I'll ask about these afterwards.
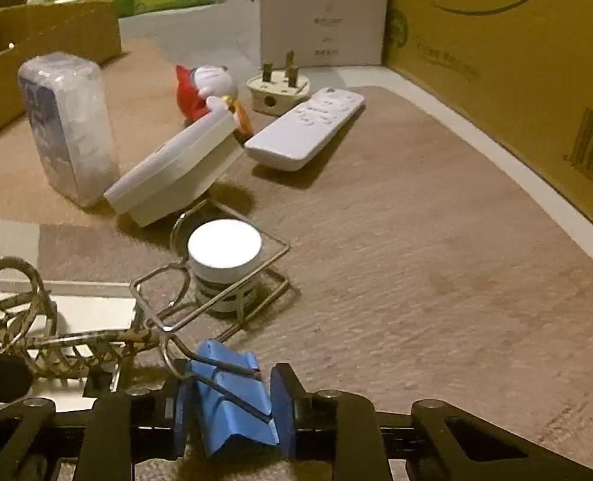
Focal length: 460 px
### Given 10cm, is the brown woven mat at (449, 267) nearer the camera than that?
Nope.

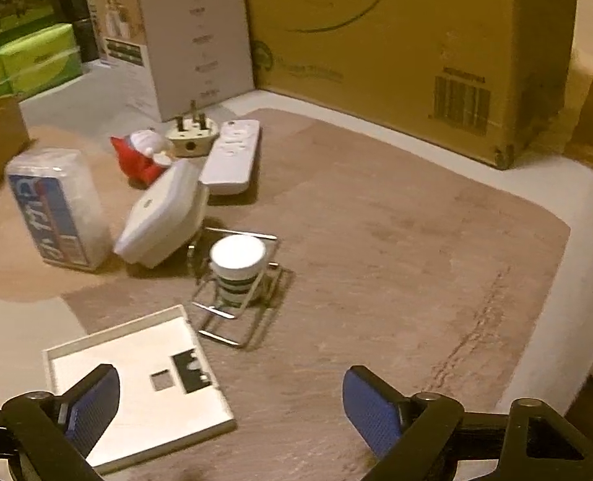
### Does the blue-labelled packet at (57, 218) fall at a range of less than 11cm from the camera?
Nope.

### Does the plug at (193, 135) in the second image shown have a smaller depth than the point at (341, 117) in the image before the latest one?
Nope.

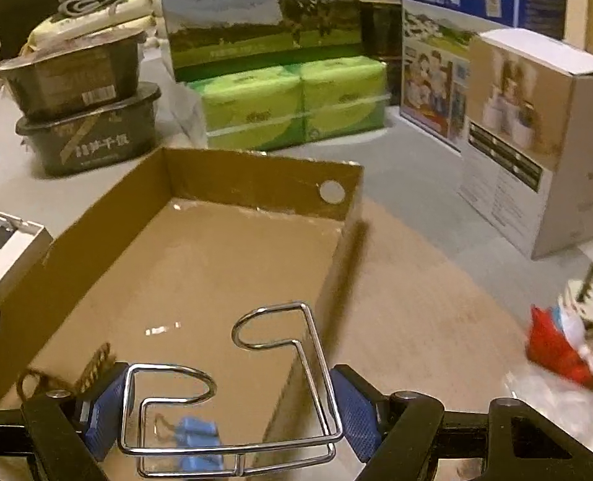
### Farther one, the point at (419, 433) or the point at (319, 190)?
The point at (319, 190).

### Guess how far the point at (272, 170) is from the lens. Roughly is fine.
44cm.

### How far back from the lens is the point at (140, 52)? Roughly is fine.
56cm.

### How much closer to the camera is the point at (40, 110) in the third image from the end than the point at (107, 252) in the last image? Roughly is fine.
18cm.

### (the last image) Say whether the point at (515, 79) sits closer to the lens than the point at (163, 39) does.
Yep.

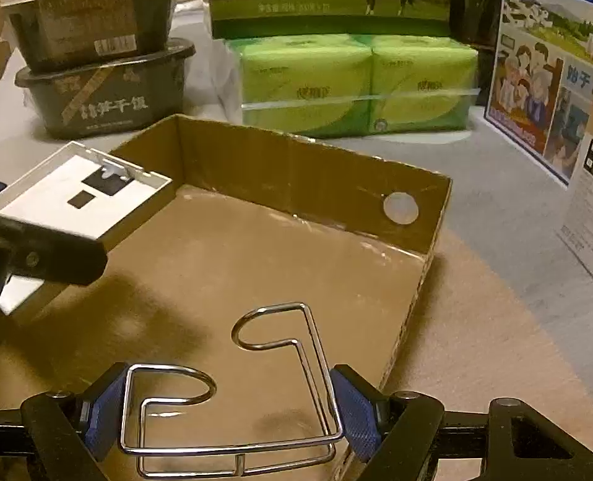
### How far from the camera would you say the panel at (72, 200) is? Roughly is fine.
20cm.

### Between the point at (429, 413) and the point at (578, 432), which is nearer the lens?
The point at (429, 413).

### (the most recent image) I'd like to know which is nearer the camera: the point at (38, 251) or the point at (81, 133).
The point at (38, 251).

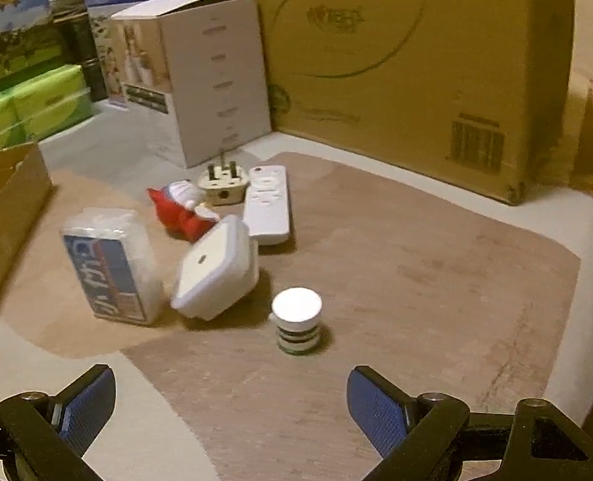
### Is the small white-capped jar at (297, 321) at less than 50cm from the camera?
Yep.

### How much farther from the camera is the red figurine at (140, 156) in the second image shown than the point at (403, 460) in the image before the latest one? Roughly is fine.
29cm.

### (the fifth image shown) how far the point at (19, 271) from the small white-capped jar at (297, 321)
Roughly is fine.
28cm.

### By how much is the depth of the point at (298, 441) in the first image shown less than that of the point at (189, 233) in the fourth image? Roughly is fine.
23cm.

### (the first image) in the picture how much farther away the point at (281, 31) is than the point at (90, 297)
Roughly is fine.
20cm.

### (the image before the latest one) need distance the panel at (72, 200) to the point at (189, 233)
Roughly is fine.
13cm.

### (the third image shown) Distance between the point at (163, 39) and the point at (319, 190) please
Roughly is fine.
31cm.

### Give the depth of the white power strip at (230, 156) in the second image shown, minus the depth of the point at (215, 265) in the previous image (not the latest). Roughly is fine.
8cm.

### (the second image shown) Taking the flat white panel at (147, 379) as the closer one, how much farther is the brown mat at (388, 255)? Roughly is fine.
7cm.

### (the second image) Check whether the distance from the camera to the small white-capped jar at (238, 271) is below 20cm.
Nope.

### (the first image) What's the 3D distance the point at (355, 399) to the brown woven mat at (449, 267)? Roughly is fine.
15cm.

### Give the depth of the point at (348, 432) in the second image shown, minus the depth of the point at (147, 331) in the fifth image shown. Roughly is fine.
-11cm.

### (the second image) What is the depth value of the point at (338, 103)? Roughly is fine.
48cm.

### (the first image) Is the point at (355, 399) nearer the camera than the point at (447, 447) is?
Nope.

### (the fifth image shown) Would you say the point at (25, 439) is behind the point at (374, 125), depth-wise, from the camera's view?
Nope.

